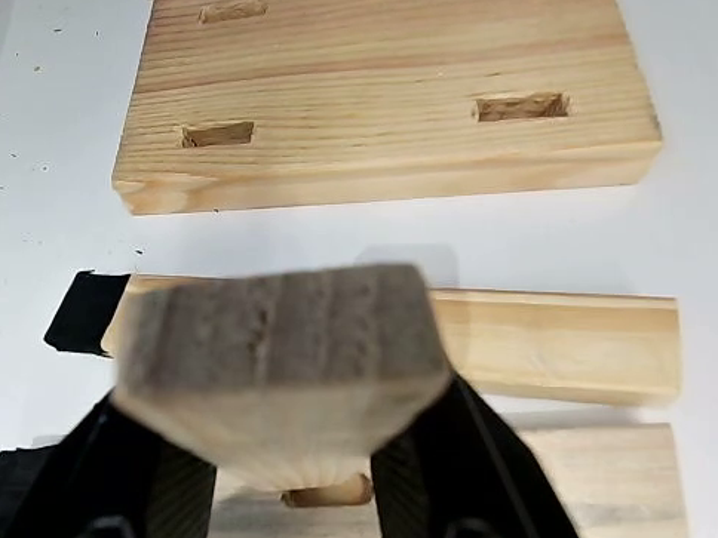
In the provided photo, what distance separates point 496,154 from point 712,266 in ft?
0.305

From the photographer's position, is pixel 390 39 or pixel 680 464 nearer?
pixel 680 464

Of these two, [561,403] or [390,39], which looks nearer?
[561,403]

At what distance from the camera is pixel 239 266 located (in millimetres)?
204

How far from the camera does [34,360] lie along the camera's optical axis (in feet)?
0.616

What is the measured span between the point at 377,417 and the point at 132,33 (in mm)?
315

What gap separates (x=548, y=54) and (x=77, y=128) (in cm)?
24.8

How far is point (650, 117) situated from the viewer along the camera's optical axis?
199mm

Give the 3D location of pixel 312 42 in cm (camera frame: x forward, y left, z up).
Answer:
(23.6, 2.4, 11.6)

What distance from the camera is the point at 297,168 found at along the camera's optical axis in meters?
0.200

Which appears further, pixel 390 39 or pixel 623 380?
pixel 390 39

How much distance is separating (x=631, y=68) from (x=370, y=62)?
11.1 cm

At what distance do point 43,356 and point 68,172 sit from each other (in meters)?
0.106

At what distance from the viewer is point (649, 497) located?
0.154 meters

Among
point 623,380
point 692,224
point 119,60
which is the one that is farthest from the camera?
point 119,60

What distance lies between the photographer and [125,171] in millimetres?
204

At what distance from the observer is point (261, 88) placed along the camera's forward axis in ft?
0.736

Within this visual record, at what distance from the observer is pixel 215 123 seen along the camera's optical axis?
215 millimetres

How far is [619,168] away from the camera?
0.202 metres

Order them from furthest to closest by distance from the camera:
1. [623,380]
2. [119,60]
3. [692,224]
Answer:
[119,60] → [692,224] → [623,380]

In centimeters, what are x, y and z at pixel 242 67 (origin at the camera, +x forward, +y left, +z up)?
(23.1, 6.0, 10.3)

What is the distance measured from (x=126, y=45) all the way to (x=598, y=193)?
280 mm

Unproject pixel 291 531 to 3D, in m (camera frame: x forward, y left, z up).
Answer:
(0.140, 0.022, -0.085)
